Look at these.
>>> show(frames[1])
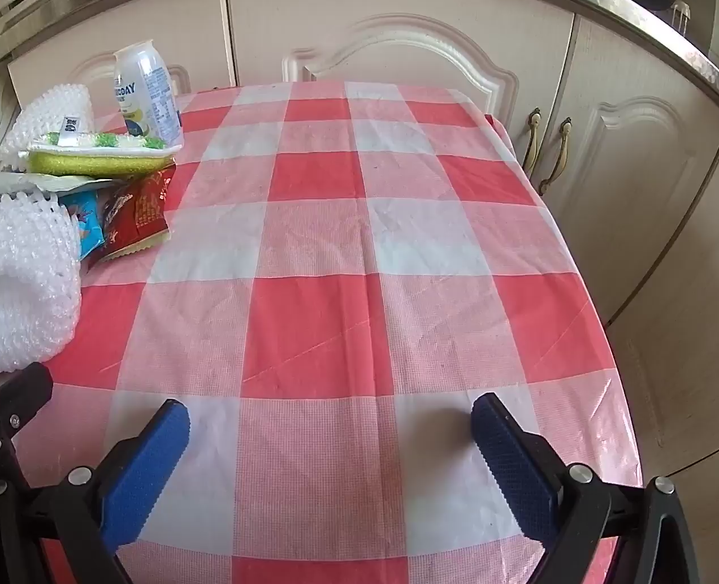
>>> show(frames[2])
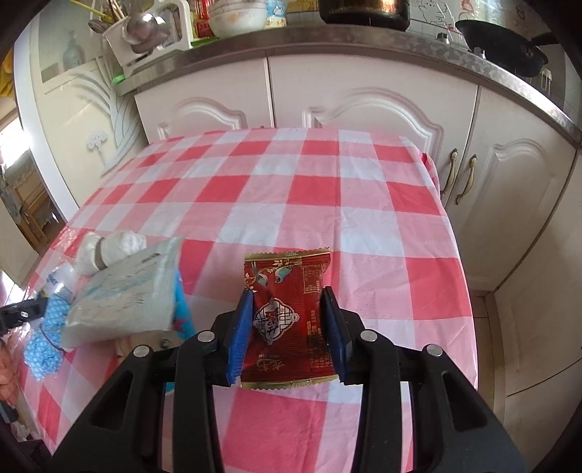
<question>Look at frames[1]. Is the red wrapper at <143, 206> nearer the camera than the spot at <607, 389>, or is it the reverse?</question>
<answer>the spot at <607, 389></answer>
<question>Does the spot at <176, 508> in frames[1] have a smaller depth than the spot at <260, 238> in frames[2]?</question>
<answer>yes</answer>
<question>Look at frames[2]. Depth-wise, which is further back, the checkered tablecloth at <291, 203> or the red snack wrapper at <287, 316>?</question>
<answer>the checkered tablecloth</answer>
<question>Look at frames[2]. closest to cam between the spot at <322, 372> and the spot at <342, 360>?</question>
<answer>the spot at <342, 360></answer>
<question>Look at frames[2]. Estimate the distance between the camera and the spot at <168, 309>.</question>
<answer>110 mm</answer>
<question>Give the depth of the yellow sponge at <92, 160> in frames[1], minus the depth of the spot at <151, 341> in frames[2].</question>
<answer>25 mm</answer>
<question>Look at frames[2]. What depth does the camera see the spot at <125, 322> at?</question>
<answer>99 mm</answer>
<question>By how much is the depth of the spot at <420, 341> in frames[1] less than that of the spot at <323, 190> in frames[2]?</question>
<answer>102 mm</answer>
